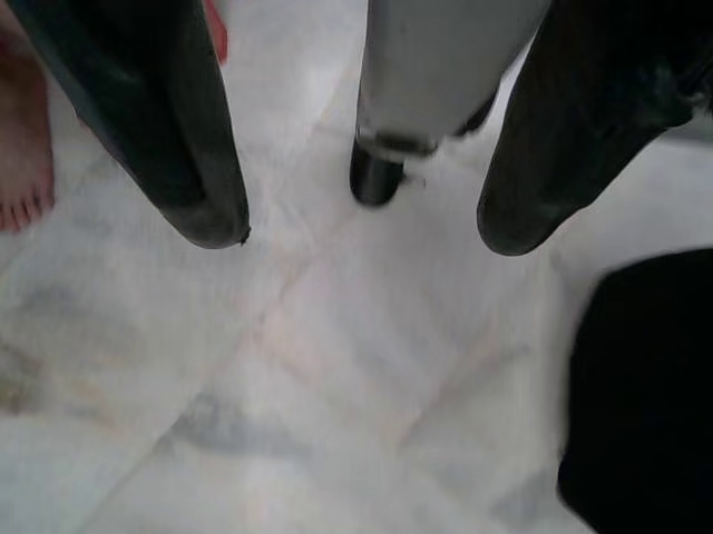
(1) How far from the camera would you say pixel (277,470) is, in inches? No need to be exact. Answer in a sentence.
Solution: Measured from the camera, pixel (277,470) is 25 in away.
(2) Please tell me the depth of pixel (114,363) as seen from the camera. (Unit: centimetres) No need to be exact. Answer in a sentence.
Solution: Looking through the camera, pixel (114,363) is about 61 cm away.
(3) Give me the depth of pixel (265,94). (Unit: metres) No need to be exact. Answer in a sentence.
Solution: The camera is separated from pixel (265,94) by 0.59 m.
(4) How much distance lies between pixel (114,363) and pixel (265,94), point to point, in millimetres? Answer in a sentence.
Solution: Pixel (114,363) and pixel (265,94) are 422 mm apart.
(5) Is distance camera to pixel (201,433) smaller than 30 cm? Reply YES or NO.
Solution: NO
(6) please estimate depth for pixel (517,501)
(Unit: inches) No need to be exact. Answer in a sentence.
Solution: Measured from the camera, pixel (517,501) is 25 in away.
